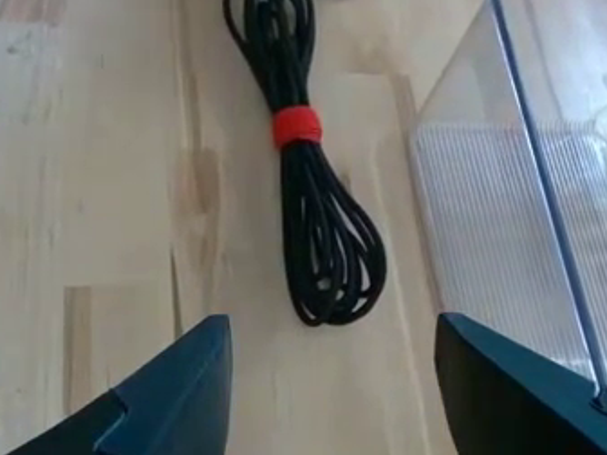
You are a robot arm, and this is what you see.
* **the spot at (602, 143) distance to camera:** 34.5 cm.
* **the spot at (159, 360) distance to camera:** 8.4 cm.
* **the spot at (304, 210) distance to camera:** 26.0 cm.
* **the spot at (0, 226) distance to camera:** 23.9 cm.
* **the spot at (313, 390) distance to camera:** 24.9 cm.
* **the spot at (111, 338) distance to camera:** 23.5 cm.
